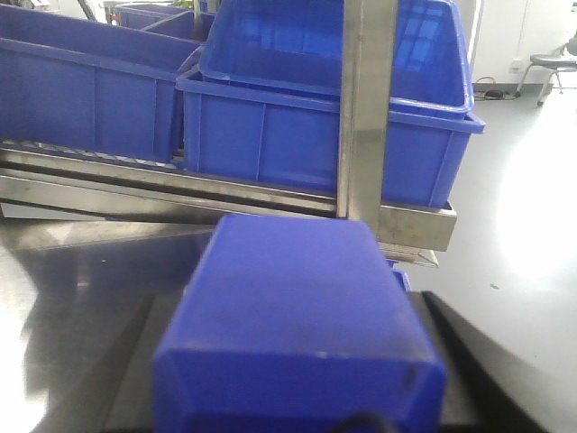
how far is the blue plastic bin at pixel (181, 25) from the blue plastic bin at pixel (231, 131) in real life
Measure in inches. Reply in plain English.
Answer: Measured in 3D, the distance from the blue plastic bin at pixel (231, 131) to the blue plastic bin at pixel (181, 25) is 20.1 in.
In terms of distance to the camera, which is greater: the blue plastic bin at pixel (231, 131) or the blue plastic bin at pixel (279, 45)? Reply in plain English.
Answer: Of the blue plastic bin at pixel (231, 131) and the blue plastic bin at pixel (279, 45), the more remote from the camera is the blue plastic bin at pixel (279, 45).
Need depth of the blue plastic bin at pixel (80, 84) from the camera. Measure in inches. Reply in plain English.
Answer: Along the camera's viewing axis, the blue plastic bin at pixel (80, 84) is 28.9 in out.
